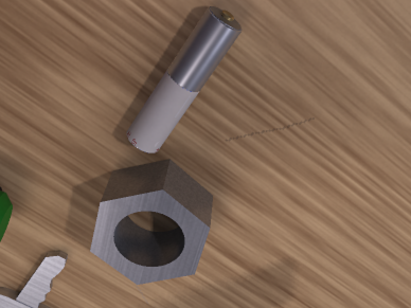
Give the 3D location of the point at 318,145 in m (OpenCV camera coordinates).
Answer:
(0.034, -0.003, 0.168)

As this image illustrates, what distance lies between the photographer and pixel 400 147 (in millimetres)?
167

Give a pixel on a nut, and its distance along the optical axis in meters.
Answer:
(141,243), 0.182 meters

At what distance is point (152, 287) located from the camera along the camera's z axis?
0.660ft

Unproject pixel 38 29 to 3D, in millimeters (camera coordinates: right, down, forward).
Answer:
(-45, -33, 156)

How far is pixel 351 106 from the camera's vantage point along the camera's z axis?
0.161 metres

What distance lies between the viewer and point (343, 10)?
0.483 feet

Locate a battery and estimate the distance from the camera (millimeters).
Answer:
(183, 78), 149 millimeters

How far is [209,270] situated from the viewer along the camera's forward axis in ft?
0.642

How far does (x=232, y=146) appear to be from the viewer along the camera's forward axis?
170mm

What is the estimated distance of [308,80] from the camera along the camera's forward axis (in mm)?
158

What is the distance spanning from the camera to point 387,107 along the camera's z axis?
160 mm
